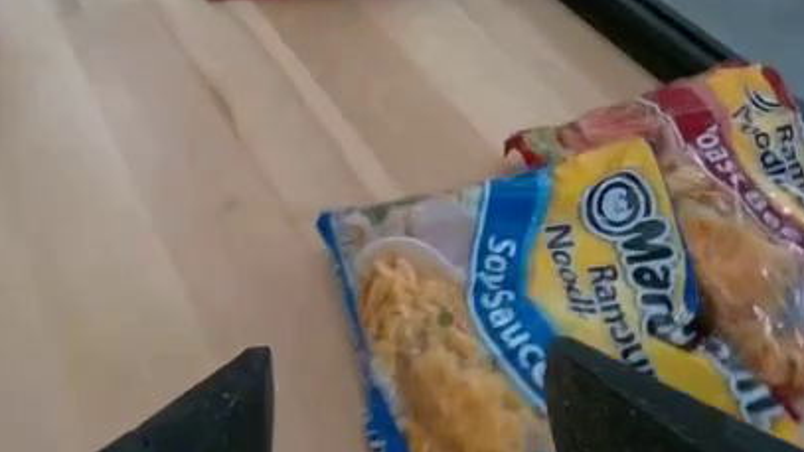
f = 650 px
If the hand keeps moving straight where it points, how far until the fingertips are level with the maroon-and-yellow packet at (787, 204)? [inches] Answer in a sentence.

Moving straight along its axis, the tool tip reaches the level of the maroon-and-yellow packet at (787, 204) after 5 in.

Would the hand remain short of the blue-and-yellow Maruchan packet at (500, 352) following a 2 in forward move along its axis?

yes

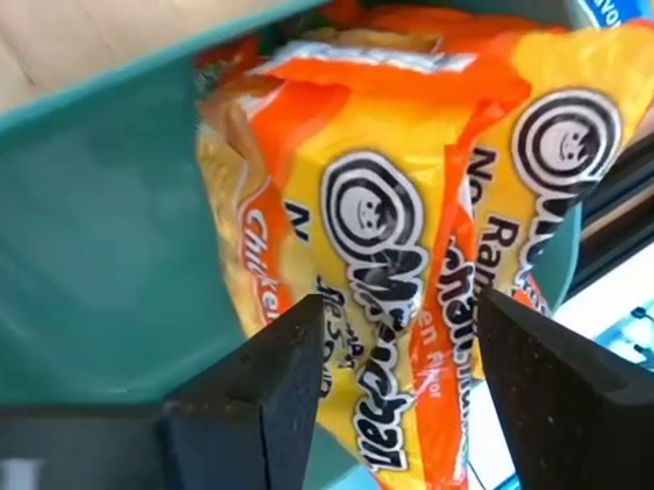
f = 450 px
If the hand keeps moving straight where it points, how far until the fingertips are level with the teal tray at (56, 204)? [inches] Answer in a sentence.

Moving straight along its axis, the tool tip reaches the level of the teal tray at (56, 204) after 2 in.

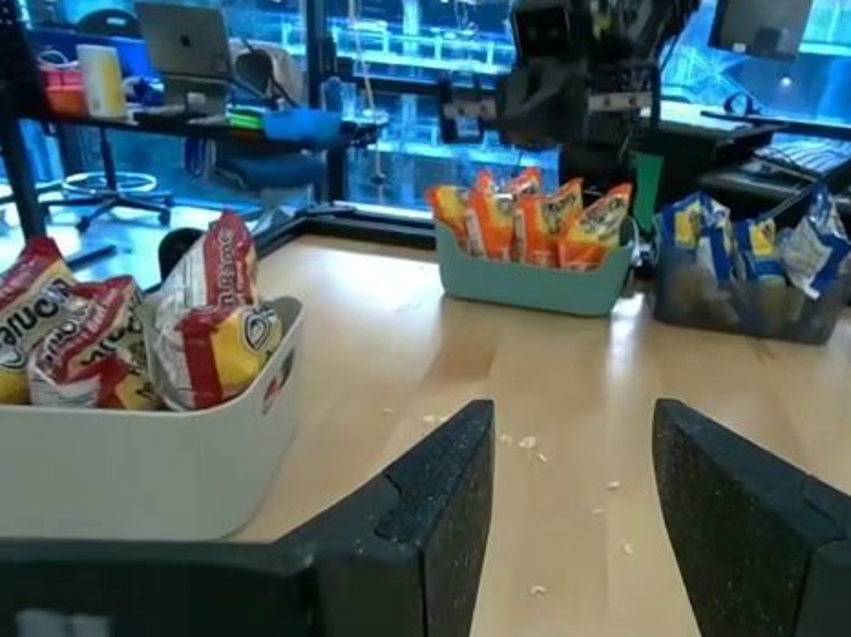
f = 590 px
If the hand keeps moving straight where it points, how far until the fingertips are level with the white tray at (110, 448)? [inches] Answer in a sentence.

Moving straight along its axis, the tool tip reaches the level of the white tray at (110, 448) after 5 in.

